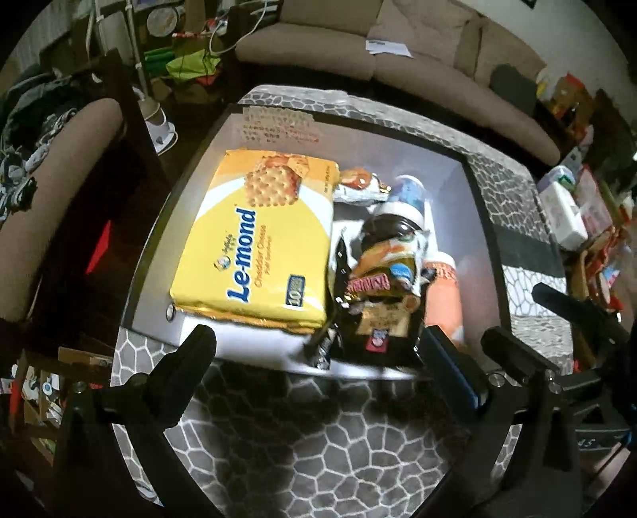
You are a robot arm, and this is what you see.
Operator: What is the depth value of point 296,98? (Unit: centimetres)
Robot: 47.9 cm.
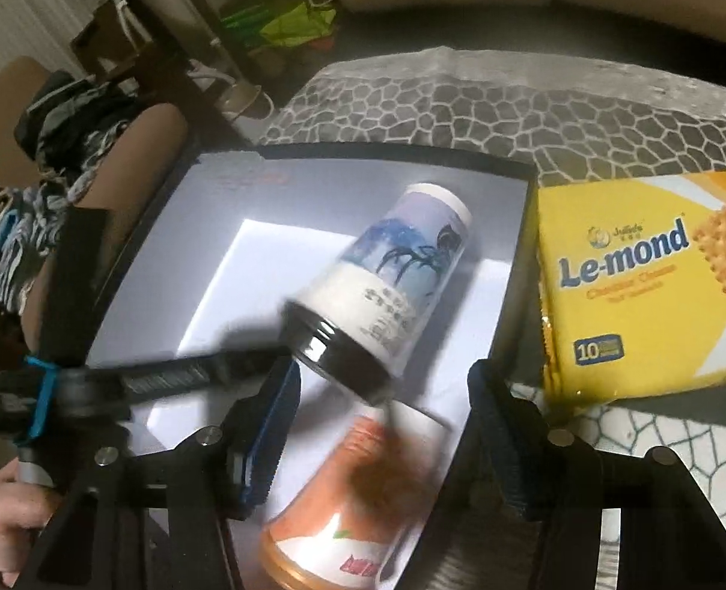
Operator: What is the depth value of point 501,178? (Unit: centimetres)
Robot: 18.9 cm.
